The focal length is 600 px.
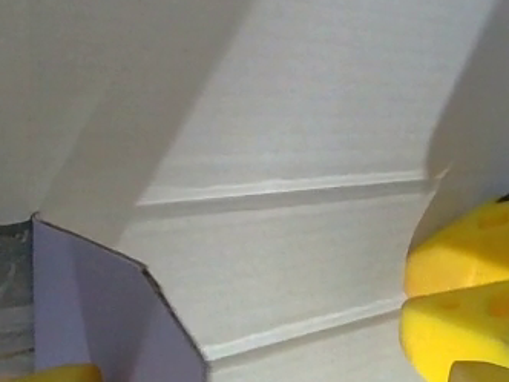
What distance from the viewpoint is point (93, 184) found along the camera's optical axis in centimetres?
11.9

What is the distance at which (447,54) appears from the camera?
17.5cm

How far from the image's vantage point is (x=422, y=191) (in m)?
0.179

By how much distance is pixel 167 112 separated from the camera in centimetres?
12.5

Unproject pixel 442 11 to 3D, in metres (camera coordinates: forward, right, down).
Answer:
(0.170, 0.054, -0.051)

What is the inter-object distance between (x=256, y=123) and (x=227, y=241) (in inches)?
1.11

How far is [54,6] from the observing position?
0.108m

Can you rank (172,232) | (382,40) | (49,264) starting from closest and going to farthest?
(49,264) → (172,232) → (382,40)

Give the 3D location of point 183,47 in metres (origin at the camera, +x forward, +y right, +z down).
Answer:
(0.125, -0.015, -0.030)

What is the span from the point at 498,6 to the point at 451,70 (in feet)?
0.097

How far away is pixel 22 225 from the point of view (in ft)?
0.368

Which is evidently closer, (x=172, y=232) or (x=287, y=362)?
(x=172, y=232)

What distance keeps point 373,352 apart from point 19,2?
133 millimetres

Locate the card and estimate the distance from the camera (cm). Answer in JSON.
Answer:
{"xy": [123, 362], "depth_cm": 9.1}

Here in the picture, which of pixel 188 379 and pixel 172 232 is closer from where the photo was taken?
pixel 188 379

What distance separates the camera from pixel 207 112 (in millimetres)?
131

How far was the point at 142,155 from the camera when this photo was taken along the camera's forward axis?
12.4 cm

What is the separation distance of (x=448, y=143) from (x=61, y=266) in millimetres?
123
